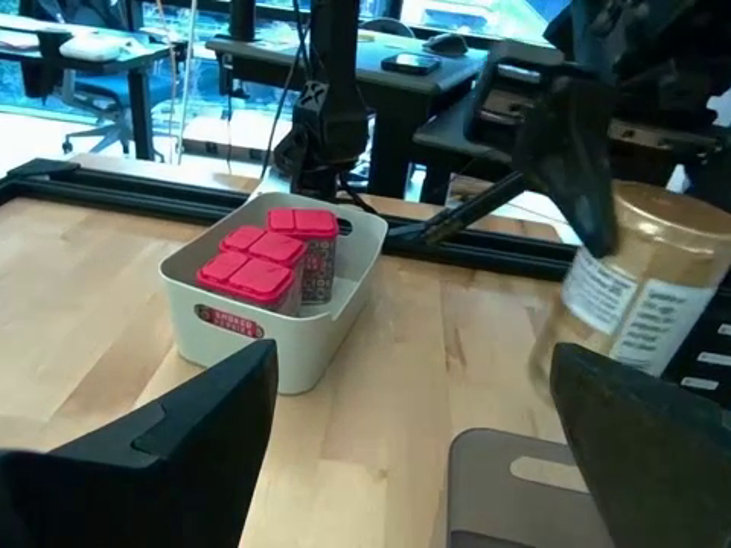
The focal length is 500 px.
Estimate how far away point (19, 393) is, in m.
0.350
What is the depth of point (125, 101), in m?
2.802
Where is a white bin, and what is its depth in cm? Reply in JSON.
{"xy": [308, 335], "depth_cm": 34.8}
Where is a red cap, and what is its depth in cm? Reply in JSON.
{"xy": [300, 223], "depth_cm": 44.7}
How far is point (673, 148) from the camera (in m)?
0.262
